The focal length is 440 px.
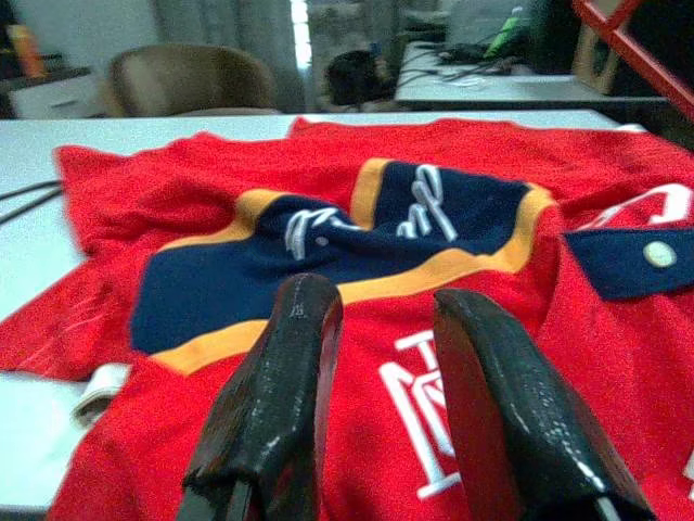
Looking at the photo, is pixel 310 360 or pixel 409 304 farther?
pixel 409 304

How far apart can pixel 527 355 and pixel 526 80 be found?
1.125 m

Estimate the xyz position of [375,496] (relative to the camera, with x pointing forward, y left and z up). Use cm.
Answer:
(16.9, -0.9, -9.1)

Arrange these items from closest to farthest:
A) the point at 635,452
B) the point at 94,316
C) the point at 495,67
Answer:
the point at 635,452 < the point at 94,316 < the point at 495,67

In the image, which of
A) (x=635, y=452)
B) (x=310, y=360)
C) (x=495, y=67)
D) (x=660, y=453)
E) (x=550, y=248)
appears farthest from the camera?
(x=495, y=67)

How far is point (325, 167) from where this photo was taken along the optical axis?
15.41 inches

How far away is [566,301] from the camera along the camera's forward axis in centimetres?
18.4

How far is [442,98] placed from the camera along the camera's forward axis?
0.923 m

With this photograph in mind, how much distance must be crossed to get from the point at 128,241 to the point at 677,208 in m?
0.384

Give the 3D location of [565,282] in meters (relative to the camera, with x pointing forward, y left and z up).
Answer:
(0.193, -0.093, -0.011)

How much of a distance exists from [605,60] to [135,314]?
961 mm

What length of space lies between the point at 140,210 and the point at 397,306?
0.235m

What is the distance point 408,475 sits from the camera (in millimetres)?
178

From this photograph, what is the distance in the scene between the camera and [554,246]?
0.226 meters

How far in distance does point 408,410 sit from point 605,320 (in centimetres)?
9.1

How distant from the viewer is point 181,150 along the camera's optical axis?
52.4 centimetres

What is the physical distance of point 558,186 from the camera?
15.31 inches

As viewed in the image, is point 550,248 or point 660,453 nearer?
point 660,453

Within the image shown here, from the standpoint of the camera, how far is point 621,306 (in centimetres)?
22.4

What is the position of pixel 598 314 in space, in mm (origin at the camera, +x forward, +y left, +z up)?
(184, -102, -23)

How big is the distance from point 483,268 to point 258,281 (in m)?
0.129

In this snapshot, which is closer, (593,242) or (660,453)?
(660,453)

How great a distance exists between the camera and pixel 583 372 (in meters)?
0.166
